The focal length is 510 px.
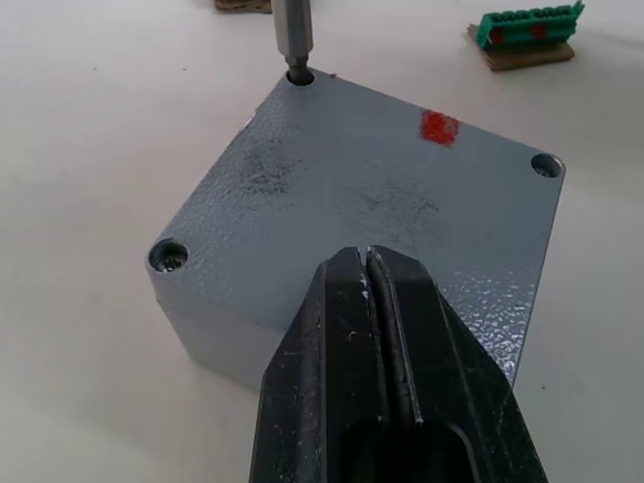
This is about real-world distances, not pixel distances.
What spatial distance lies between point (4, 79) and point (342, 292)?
20.7cm

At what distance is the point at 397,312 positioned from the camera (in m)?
0.071

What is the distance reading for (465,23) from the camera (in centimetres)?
25.0

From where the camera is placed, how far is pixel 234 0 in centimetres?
24.1

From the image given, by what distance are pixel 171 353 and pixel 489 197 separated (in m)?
0.102

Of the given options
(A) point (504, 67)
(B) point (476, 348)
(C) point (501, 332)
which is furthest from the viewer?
(A) point (504, 67)

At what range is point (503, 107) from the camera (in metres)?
0.222

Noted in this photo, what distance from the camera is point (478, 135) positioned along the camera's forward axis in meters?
0.126

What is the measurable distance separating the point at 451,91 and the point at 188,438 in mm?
176

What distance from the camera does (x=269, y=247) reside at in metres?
0.106

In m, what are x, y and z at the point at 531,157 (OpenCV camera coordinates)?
(0.052, -0.021, 0.124)

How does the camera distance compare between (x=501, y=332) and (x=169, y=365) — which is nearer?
(x=501, y=332)

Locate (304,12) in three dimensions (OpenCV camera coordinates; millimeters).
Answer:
(-4, -57, 122)

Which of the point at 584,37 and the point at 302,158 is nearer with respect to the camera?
the point at 302,158

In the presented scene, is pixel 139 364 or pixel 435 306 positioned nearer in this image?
pixel 435 306

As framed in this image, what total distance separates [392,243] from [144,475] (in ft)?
0.307

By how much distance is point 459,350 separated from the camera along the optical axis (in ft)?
0.218

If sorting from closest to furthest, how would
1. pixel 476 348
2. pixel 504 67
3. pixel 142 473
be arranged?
pixel 476 348
pixel 142 473
pixel 504 67

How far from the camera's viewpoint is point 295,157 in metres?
0.119

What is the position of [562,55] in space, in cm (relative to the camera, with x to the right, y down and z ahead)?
(11.5, -8.9, 23.8)

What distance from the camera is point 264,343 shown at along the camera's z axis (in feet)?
0.346

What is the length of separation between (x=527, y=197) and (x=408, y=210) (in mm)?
29

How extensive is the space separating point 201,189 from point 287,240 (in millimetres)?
24
